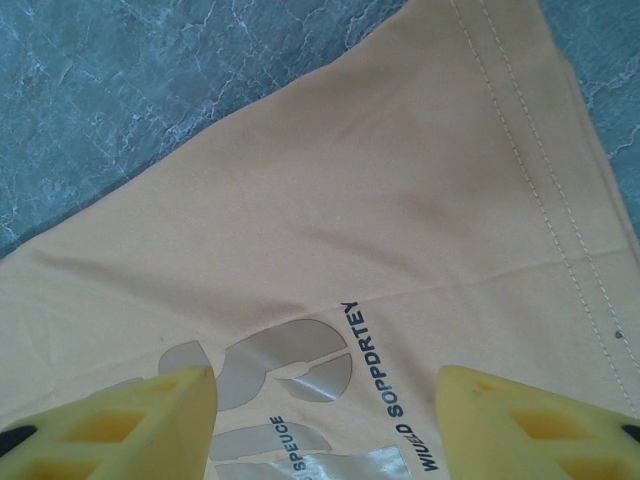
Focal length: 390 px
Which is nearer in depth, pixel (625, 154) or pixel (169, 52)? Reply in plain English. Looks like pixel (625, 154).
In this picture, how far from the camera is pixel (548, 331)? Reply in plain English. I'd say 5.2 inches.
Tell me how far into the scene pixel (112, 423) sits, measured from the camera. Reply in plain English. 2.8 inches or so.
Tell which is farther away: pixel (291, 405) or pixel (511, 366). Reply in plain English. That's pixel (291, 405).
How far is pixel (112, 423) located from pixel (291, 405)? Reply in plain English. roughly 4.4 inches
Looking at this photo, what's the depth of pixel (497, 109)? Reply in plain English. Close to 4.6 inches.
